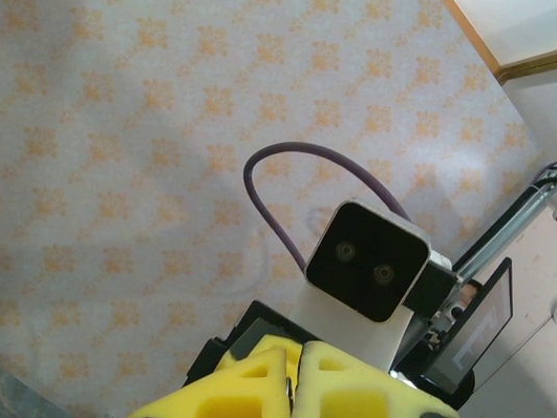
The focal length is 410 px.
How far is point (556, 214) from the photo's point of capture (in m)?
2.624

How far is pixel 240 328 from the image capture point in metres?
0.180

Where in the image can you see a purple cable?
[249,180]

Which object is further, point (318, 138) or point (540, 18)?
point (540, 18)

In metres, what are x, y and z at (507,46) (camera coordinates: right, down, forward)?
(1.131, -0.802, 1.989)

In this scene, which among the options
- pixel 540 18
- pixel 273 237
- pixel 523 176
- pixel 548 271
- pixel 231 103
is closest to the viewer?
pixel 231 103

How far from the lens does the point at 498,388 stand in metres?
3.054

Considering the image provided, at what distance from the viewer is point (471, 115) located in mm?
760

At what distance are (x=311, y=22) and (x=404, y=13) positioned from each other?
170mm

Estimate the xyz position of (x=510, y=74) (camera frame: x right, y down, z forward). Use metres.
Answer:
(1.193, -0.694, 2.069)

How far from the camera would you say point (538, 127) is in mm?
2173

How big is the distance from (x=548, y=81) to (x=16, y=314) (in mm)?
2173

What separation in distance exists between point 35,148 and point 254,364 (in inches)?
27.41

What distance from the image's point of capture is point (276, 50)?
0.690m

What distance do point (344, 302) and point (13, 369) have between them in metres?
0.730

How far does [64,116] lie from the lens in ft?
2.146

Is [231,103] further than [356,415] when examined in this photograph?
Yes

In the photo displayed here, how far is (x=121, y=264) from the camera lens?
27.62 inches
